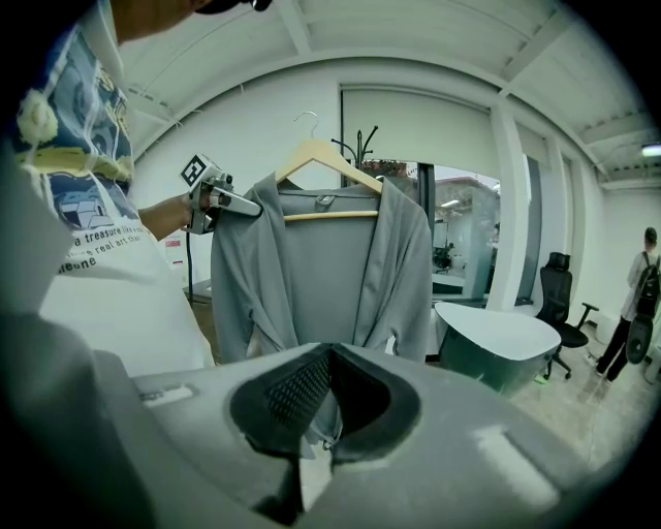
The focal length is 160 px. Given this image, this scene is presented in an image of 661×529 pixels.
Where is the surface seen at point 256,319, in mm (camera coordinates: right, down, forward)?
(-151, 109, 285)

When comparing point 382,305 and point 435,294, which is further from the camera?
point 435,294

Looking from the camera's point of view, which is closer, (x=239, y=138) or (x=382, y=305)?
(x=382, y=305)

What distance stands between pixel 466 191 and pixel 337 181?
1.213m

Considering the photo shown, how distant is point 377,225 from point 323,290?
0.163 meters

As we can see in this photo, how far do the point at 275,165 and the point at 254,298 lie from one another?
116.0cm

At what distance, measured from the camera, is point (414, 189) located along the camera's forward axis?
1208mm

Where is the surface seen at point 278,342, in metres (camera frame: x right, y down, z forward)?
(-0.108, 0.156, 0.286)

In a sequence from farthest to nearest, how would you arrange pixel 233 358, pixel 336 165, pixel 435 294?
pixel 435 294 → pixel 233 358 → pixel 336 165

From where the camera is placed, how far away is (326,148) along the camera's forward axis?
0.258 meters

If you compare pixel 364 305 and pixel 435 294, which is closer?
pixel 364 305

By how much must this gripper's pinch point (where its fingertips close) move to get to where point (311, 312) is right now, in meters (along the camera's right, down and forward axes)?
(-0.036, 0.045, 0.207)

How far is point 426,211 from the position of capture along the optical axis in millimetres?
1193

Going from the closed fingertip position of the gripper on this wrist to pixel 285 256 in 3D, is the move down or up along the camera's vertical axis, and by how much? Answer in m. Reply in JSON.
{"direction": "up", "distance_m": 0.069}

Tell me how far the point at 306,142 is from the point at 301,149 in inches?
0.71

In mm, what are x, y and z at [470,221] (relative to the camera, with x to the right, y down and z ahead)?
(1312, -414, 1170)

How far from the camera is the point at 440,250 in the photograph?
1293mm

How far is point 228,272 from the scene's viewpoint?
29.4cm

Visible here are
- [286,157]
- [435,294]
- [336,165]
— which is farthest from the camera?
[435,294]

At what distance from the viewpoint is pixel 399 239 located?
0.291 metres

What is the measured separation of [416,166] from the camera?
1155 mm

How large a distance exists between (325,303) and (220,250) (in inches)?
9.83

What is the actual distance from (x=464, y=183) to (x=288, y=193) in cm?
164.9

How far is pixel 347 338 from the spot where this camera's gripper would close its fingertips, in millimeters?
241

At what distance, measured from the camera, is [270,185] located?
0.271 meters

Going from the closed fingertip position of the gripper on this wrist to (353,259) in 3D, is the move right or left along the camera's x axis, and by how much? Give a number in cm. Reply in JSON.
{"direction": "right", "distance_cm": 5.0}

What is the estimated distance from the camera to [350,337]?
1.049 feet
